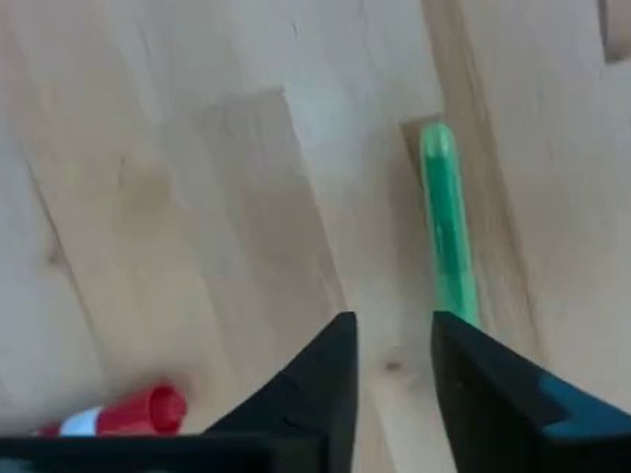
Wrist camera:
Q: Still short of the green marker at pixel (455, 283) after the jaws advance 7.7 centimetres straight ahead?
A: No
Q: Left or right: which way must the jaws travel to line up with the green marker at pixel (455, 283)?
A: Right
